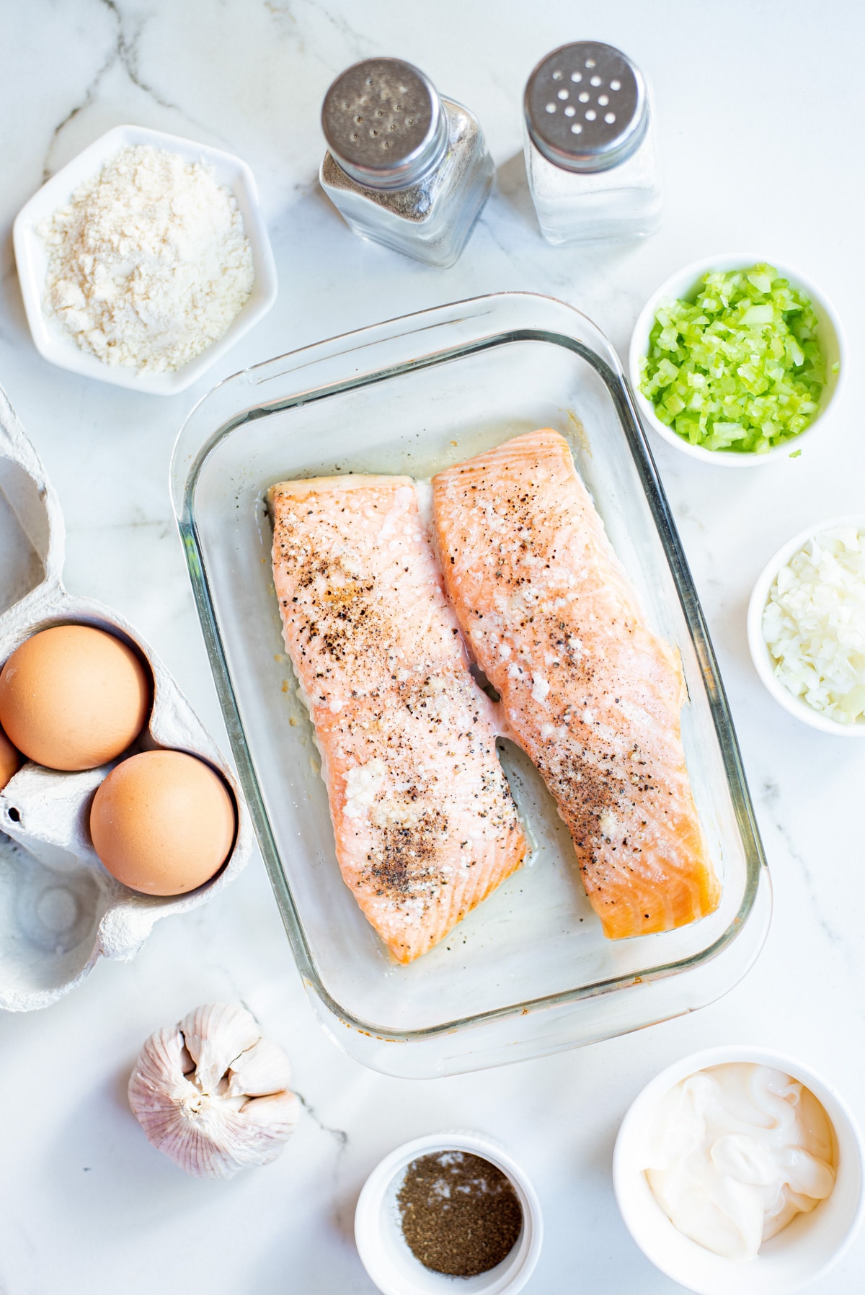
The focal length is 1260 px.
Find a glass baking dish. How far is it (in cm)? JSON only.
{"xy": [541, 908], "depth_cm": 41.7}
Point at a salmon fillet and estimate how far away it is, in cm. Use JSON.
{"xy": [577, 678], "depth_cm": 38.8}
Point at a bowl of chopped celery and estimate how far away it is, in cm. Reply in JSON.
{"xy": [735, 359], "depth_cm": 38.6}
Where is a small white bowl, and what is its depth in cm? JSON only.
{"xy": [39, 258], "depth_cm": 41.7}
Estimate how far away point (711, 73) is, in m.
0.413
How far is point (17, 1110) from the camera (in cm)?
44.0
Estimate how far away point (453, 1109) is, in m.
0.424
